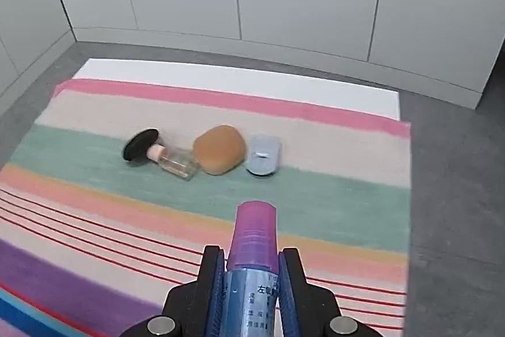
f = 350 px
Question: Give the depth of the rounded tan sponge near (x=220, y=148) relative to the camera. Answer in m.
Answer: Close to 0.414 m.

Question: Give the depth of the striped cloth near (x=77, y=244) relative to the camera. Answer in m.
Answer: Close to 0.362 m.

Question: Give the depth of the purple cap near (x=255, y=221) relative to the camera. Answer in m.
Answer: Close to 0.122 m.

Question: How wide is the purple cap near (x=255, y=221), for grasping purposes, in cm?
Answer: I'd say 1.5 cm.

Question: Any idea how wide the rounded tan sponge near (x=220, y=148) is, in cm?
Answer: The rounded tan sponge near (x=220, y=148): about 6.0 cm.

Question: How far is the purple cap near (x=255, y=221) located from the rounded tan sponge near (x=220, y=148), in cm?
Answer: Best guess: 29.7 cm.

